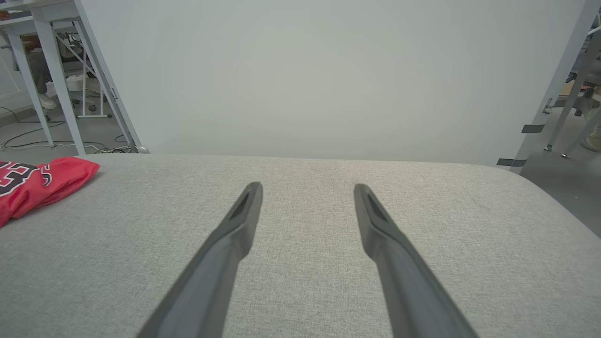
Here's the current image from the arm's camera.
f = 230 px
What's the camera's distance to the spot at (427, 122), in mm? It's roughly 577 millimetres from the lens.
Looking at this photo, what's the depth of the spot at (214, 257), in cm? Its depth is about 7.0 centimetres.
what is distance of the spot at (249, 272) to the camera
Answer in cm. The camera is 24.6 centimetres from the spot at (249, 272).
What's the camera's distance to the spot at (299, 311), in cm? Maybe 21.2 centimetres.
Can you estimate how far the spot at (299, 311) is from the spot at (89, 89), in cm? About 284.1 centimetres.
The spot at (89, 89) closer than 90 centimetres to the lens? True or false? False
